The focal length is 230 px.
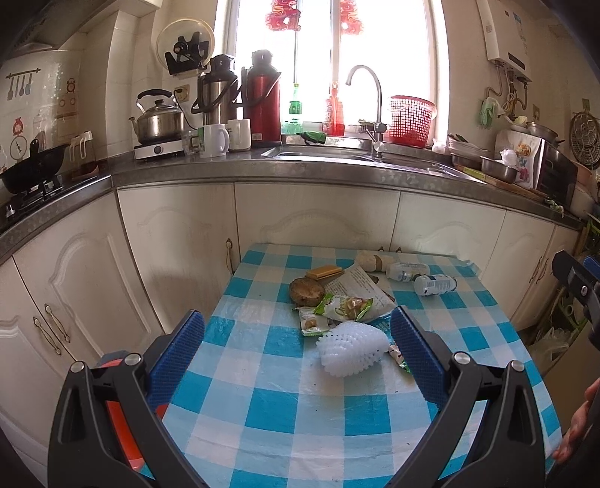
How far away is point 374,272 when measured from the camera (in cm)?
48.8

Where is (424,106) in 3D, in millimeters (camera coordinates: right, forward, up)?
(542, 732, 589)

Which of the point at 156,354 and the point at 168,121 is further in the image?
the point at 168,121

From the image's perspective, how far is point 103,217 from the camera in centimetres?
50.7

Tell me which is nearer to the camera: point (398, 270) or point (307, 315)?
point (307, 315)

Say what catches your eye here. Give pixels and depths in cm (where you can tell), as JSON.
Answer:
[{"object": "white foam fruit net", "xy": [350, 347]}, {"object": "red bin", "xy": [116, 413]}, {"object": "printed paper sheet", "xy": [358, 285], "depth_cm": 38.7}, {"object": "blue-and-white checked cloth", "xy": [263, 405], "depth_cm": 22.2}]

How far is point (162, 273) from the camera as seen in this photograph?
0.680m

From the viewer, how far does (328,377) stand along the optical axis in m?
0.261

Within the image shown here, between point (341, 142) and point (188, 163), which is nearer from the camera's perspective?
point (188, 163)

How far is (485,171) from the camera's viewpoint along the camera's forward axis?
2.002 feet

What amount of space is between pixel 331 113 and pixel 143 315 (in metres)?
1.177

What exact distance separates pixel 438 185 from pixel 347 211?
238 millimetres

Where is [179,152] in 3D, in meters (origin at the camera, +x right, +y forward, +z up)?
(-0.432, 0.724, 0.346)

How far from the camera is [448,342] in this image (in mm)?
295

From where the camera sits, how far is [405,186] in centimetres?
47.5

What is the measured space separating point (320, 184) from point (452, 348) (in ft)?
1.424

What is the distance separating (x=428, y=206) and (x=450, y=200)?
0.069m

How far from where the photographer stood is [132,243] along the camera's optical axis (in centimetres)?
63.2
